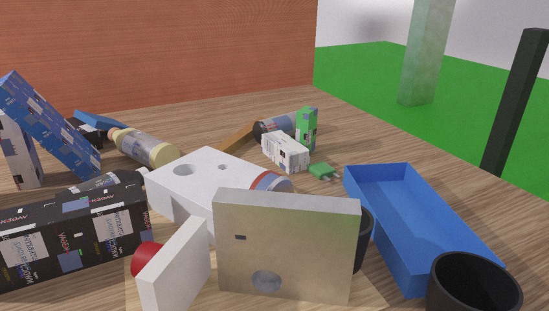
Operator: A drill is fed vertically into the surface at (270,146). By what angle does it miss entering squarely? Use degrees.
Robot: About 89°.
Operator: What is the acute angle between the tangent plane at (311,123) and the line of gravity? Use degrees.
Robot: About 0°.
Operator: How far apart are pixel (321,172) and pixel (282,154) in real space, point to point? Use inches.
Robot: About 3.2 inches.
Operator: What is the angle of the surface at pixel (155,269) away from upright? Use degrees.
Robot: About 90°.
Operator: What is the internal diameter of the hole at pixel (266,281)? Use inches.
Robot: About 1.4 inches.
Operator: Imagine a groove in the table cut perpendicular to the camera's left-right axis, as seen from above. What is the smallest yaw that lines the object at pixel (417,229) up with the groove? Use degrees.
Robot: About 8°.
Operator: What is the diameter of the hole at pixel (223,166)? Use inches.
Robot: About 0.7 inches.
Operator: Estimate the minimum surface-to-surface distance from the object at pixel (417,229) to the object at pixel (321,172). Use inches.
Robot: About 0.4 inches.
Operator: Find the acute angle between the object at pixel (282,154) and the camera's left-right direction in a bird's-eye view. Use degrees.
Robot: About 60°.
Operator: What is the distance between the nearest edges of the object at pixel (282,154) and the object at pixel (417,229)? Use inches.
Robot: About 3.0 inches.
